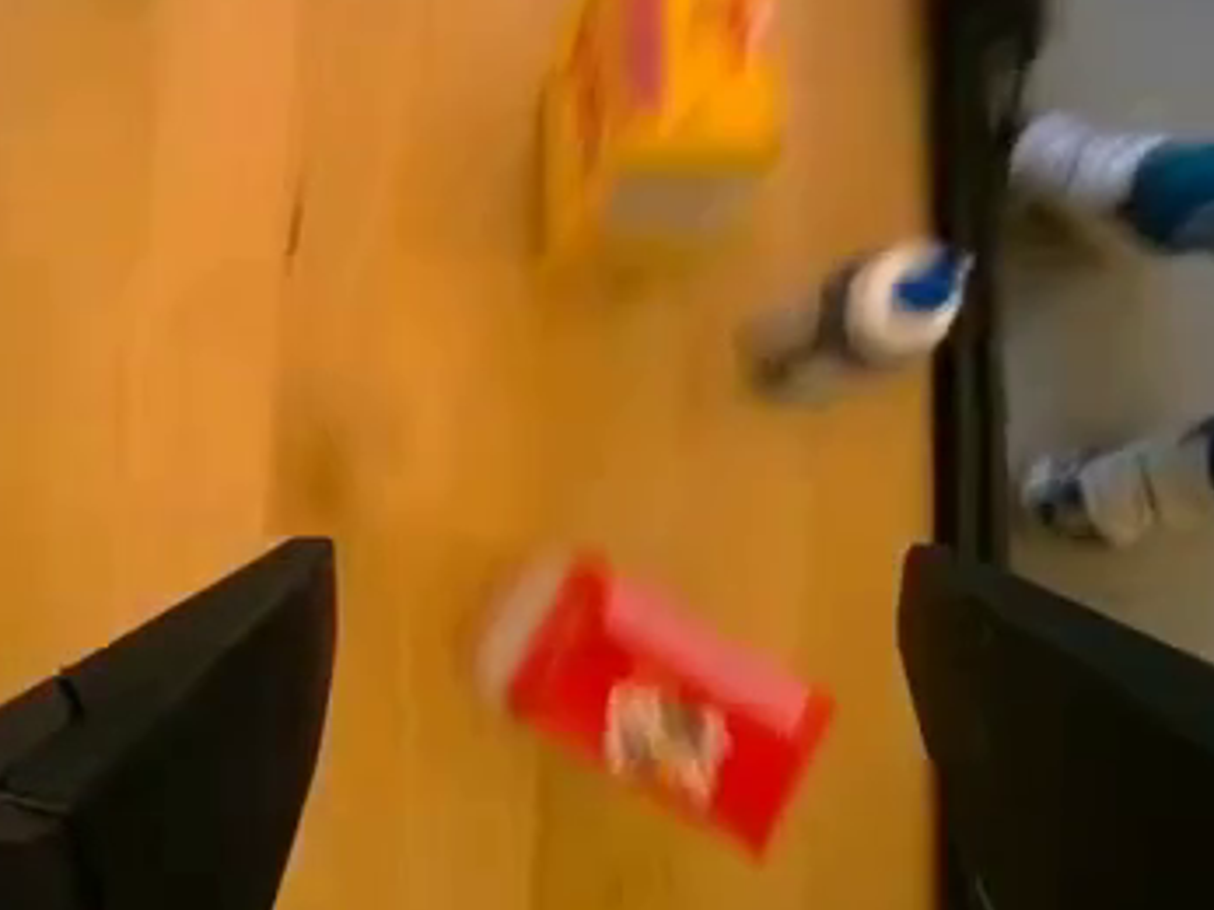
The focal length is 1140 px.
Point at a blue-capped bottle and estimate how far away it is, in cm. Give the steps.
Location: (876, 316)
Endpoints: (839, 270), (881, 370)
Apparent size = √((881 − 839)² + (370 − 270)²) = 108 px
Actual size ≈ 3.1 cm
Distance = focal length × actual size / apparent size = 1140 × 3.1 / 108 = 32.7 cm
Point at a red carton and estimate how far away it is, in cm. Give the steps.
Location: (676, 708)
Endpoints: (609, 767), (692, 625)
Apparent size = √((692 − 609)² + (767 − 625)²) = 164 px
Actual size ≈ 3.8 cm
Distance = focal length × actual size / apparent size = 1140 × 3.8 / 164 = 26.4 cm
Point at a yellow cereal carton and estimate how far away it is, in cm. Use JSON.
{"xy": [659, 120], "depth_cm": 28.0}
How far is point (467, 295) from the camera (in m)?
0.40
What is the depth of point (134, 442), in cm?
37.2
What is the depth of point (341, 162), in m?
0.40
